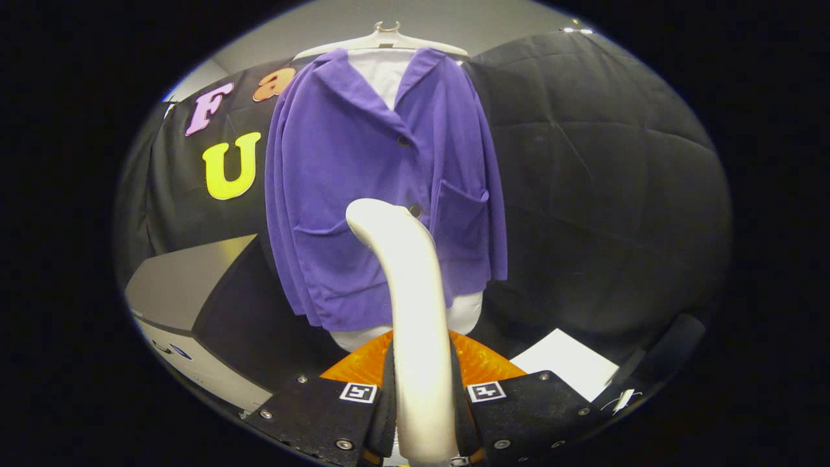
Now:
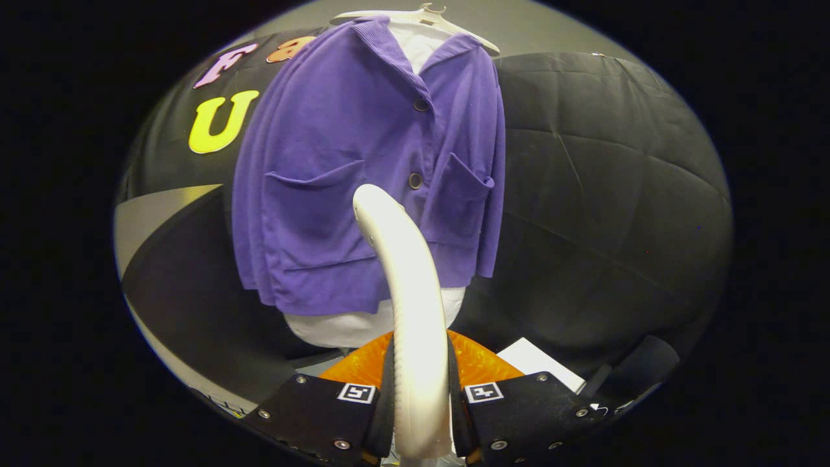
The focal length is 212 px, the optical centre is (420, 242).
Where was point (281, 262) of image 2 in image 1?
[321, 293]
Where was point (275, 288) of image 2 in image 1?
[319, 313]
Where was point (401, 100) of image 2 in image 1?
[385, 141]
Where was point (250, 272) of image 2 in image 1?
[298, 302]
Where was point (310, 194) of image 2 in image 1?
[333, 238]
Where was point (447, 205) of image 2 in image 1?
[449, 227]
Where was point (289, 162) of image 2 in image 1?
[309, 216]
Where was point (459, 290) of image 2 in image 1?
[476, 295]
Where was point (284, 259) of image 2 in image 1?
[323, 290]
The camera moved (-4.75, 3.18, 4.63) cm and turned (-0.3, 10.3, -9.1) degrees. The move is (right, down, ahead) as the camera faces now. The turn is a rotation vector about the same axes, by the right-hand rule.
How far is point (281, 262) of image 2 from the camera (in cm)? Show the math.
Match in image 1: (321, 293)
Lens distortion: too large to triangulate
Depth by eye ≈ 22.9 cm
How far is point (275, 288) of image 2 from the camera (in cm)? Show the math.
Match in image 1: (319, 313)
Lens distortion: too large to triangulate
Depth by eye ≈ 23.5 cm
